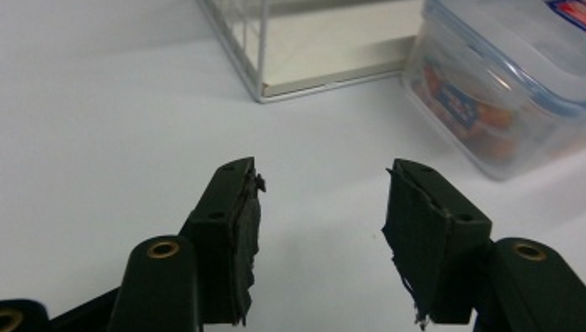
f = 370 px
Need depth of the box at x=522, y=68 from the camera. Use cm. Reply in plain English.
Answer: Relative to the camera, the box at x=522, y=68 sits at a depth of 19.6 cm.
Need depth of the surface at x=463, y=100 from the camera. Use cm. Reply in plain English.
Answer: Relative to the camera, the surface at x=463, y=100 sits at a depth of 23.2 cm.
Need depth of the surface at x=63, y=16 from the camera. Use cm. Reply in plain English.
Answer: Relative to the camera, the surface at x=63, y=16 sits at a depth of 29.1 cm.
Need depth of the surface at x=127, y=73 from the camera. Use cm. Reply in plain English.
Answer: Relative to the camera, the surface at x=127, y=73 sits at a depth of 25.9 cm.
